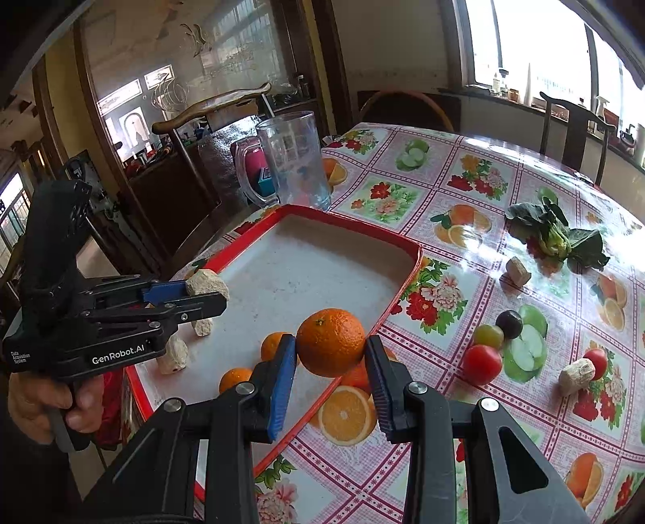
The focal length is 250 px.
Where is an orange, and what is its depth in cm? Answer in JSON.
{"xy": [330, 341], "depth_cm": 11.0}
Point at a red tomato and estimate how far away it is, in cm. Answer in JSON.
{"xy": [482, 361], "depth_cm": 15.0}
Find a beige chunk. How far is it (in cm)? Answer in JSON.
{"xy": [175, 357], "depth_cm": 19.7}
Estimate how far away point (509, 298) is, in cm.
20.6
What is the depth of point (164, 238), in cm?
106.0
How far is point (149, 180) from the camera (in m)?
0.866
